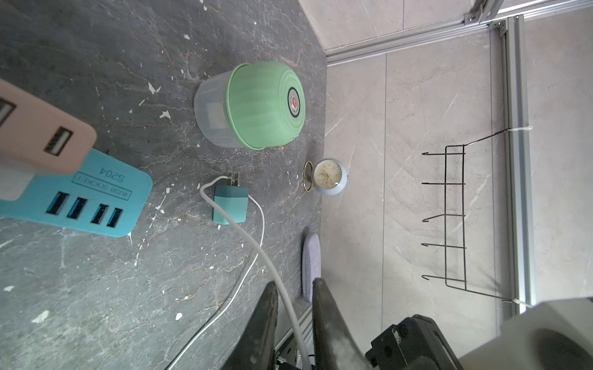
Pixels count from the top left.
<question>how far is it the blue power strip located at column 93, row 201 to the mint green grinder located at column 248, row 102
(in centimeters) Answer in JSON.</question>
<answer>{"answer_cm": 13.6}</answer>
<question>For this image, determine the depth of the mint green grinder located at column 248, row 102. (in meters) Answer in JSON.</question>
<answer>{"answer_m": 0.199}</answer>
